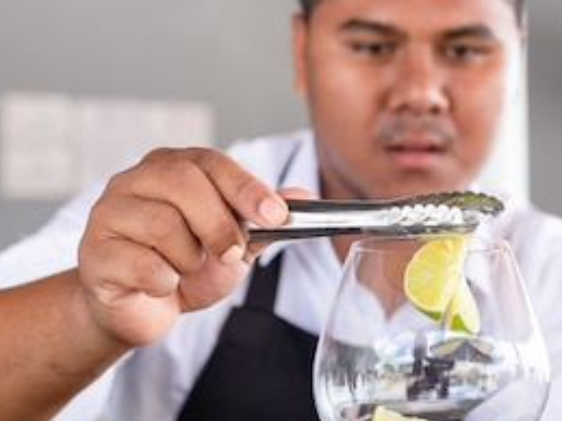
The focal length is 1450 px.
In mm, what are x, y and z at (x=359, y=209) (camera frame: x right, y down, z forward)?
(49, -1, 909)

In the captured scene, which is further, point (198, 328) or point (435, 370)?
point (198, 328)

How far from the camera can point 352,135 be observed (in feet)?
5.07

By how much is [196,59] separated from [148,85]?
20 centimetres

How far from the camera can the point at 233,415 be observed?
1.60 metres

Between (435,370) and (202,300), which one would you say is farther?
(202,300)

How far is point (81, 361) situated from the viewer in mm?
1245

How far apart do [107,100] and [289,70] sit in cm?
66

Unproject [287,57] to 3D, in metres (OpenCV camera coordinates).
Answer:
(0.03, -0.55, 5.25)

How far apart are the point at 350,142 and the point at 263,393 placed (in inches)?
11.5

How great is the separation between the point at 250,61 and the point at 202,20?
221mm

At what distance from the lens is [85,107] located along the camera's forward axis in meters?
5.03

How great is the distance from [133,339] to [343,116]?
0.47 meters

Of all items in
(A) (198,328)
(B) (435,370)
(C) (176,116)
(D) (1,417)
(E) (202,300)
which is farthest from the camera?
(C) (176,116)

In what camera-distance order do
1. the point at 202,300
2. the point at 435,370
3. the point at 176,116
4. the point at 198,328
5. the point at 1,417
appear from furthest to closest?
the point at 176,116 → the point at 198,328 → the point at 1,417 → the point at 202,300 → the point at 435,370

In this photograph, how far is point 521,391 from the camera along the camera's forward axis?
81 cm

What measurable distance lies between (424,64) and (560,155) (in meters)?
3.85

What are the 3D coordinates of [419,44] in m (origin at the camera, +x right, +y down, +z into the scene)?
(0.14, -0.17, 1.51)

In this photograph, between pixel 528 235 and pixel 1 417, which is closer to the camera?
pixel 1 417

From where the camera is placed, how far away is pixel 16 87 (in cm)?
497

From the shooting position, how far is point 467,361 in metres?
0.81

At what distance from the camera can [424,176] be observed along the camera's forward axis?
1.52 m

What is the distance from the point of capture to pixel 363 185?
1.57 m
